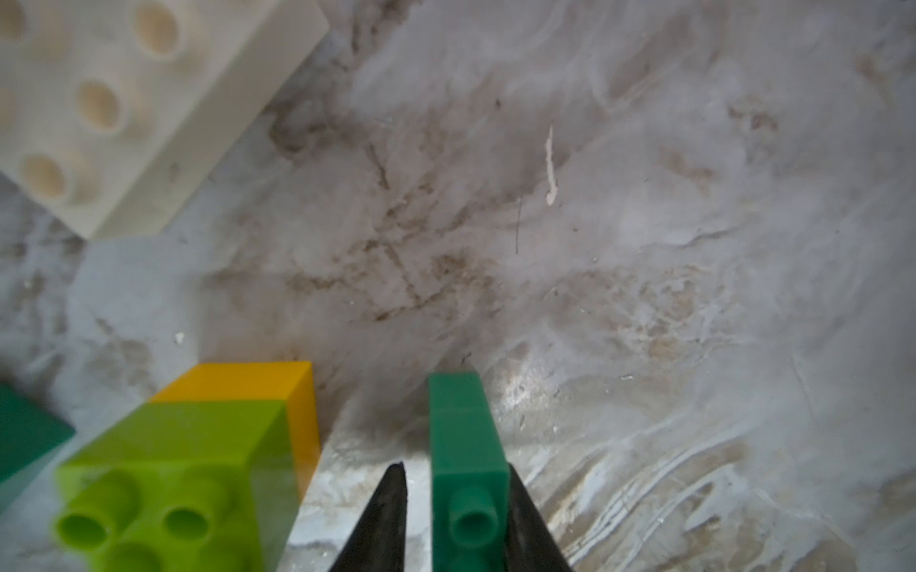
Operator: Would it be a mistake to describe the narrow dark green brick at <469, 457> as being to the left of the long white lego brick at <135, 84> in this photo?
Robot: yes
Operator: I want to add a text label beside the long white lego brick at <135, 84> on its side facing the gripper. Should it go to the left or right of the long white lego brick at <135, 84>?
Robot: right
